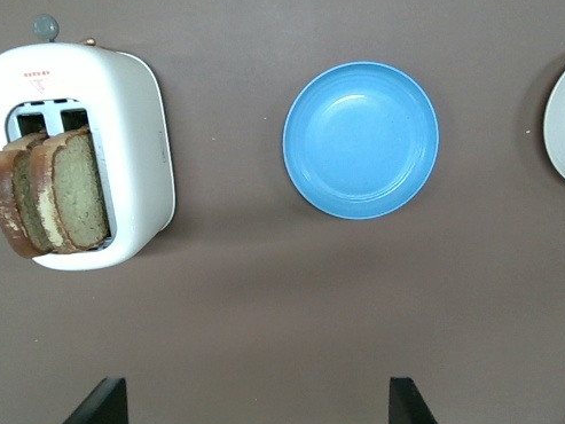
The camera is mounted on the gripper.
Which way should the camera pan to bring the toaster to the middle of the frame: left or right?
Left.
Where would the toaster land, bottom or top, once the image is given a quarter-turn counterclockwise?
Bottom.
